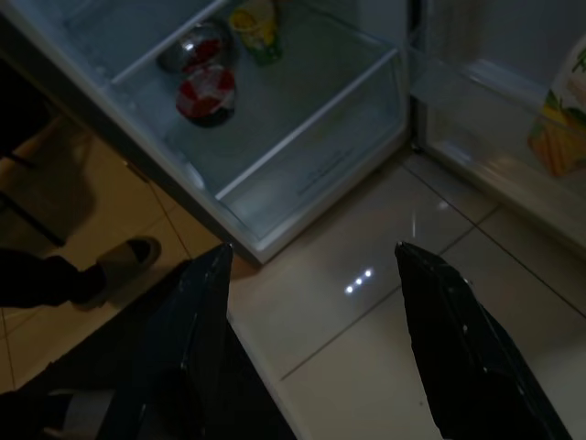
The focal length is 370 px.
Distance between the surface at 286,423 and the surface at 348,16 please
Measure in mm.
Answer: 756
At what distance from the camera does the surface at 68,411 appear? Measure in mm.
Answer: 745
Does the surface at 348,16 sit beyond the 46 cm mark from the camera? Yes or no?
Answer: yes
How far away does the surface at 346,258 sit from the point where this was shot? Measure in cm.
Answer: 79.2
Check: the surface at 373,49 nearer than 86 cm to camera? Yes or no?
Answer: yes
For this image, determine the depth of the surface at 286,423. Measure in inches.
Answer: 26.9
